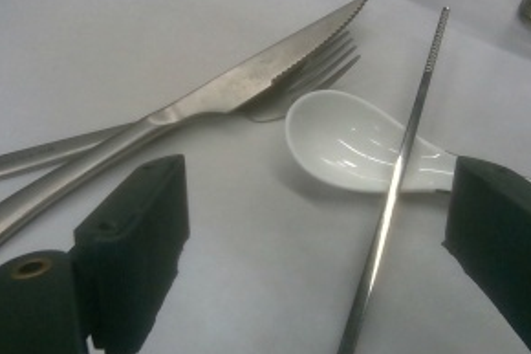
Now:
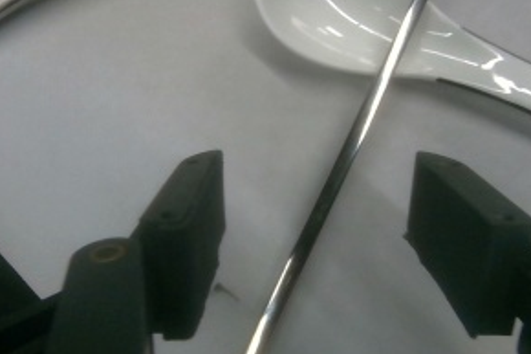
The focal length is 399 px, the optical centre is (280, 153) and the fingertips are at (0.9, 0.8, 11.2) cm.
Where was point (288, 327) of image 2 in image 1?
out of view
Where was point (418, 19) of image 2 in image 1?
[411, 147]
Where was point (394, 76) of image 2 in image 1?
[401, 190]
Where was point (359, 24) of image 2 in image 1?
[367, 156]
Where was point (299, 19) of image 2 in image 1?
[321, 156]
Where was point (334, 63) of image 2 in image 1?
[352, 186]
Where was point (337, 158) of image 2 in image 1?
[365, 263]
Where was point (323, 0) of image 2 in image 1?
[338, 142]
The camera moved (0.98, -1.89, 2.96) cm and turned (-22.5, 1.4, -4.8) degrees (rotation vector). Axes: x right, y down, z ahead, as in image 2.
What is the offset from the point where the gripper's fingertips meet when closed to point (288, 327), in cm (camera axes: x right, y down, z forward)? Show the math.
In image 1: out of view, so can't triangulate
Estimated depth ≈ 12.9 cm
Right of the camera = (x - centre x) · depth / focal length = (288 - 280) · 12.9 / 399 = 0.3 cm
Down from the camera = (y - centre y) · depth / focal length = (327 - 153) · 12.9 / 399 = 5.6 cm
Offset = (right, down, depth) - fingertips = (0.3, 5.6, 12.9) - (0.9, 0.8, 11.2) = (-0.6, 4.8, 1.7) cm
If I closed now, would that point be between the fingertips? no
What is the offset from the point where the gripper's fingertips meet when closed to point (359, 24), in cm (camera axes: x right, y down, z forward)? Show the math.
In image 1: (367, 156)
Lens distortion: small
Corrected for the turn = (367, 156) rotated by (22.5, -1.4, 4.8) degrees = (369, 0)
Shift in y = 0 - 24 = -24 px
Pixels from centre = 0 - 153 = -153 px
Depth = (focal length · move down - pixels from centre · move ahead) / shift = (399 · (-1.89) - (-153) · 2.96) / (-24) = (-754.11 - (-452.88)) / (-24) = -301.23 / (-24) = 12.6 cm
Right of the camera = (x - centre x) · depth / focal length = (359 - 280) · 12.6 / 399 = 2.5 cm
Down from the camera = (y - centre y) · depth / focal length = (24 - 153) · 12.6 / 399 = -4.1 cm
Offset = (right, down, depth) - fingertips = (2.5, -4.1, 12.6) - (0.9, 0.8, 11.2) = (1.6, -4.9, 1.4) cm
If I closed now, would that point be between the fingertips? no
